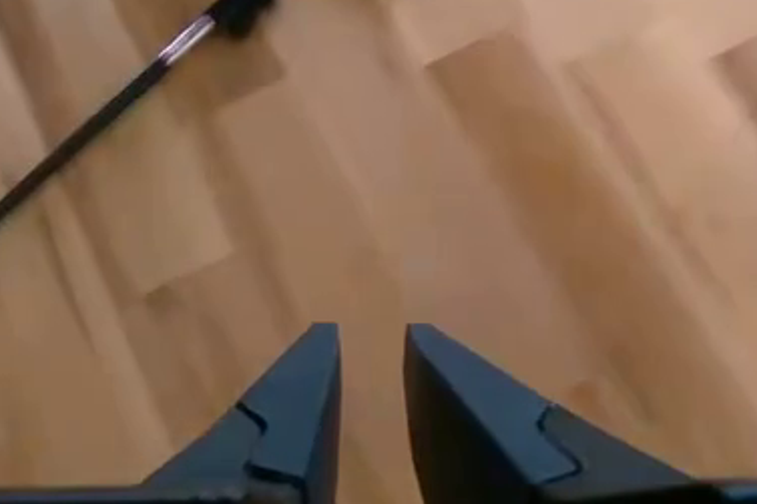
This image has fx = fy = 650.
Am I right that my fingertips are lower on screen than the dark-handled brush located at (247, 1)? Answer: Yep.
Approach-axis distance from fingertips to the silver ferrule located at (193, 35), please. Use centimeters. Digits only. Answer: 14.6
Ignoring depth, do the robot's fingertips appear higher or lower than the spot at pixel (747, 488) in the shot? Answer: Higher.
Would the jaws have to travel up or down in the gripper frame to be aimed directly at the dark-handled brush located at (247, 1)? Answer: up
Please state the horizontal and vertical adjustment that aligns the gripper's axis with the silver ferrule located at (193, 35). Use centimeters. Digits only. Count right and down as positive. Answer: (-5.5, -4.2)
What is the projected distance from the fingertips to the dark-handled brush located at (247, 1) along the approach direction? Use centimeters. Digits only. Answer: 15.1
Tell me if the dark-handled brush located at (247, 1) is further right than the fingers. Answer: Nope.
